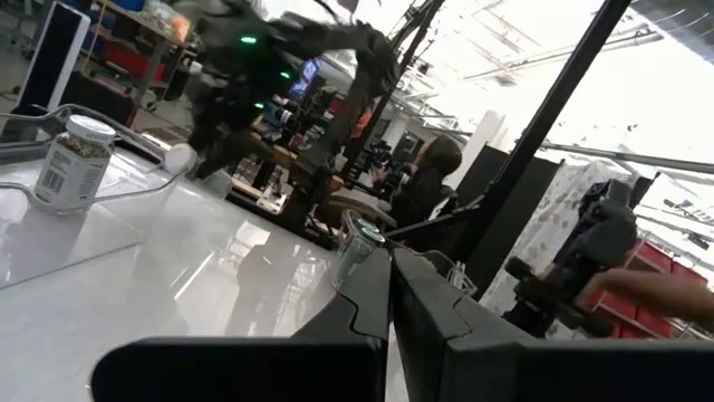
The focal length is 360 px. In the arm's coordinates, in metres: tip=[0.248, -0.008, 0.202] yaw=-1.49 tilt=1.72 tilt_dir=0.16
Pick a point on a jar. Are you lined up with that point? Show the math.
Jar: at (78, 156)
Going straight down, the gripper lands: below the picture
Offset right in the picture ≈ -0.300 m
Offset up in the picture ≈ 0.303 m
Picture right, in the arm's axes = (cos(yaw), sin(yaw)) = (cos(-1.49), sin(-1.49)) = (0.081, -0.997)
Picture up, in the arm's axes = (-sin(yaw), cos(yaw)) = (0.997, 0.081)
Move = offset right * picture right + offset up * picture up = -0.300 * (0.081, -0.997) + 0.303 * (0.997, 0.081) = (0.278, 0.324) m
Target = tip + move = (0.248, -0.008) + (0.278, 0.324) = (0.526, 0.316) m
Length of the move = sqrt(0.278^2 + 0.324^2) = 0.427 m
Lined up (within 0.02 m)? 0.427 >= 0.02, so no
